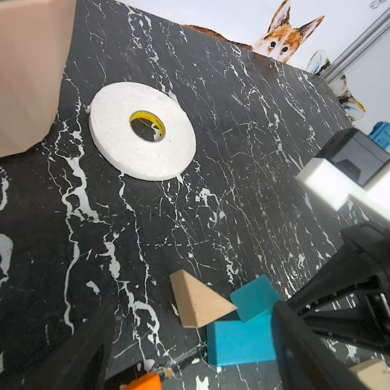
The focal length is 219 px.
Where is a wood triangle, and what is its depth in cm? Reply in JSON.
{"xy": [198, 302], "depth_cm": 16.8}
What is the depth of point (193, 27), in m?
0.43
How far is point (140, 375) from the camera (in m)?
0.16
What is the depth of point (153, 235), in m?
0.21
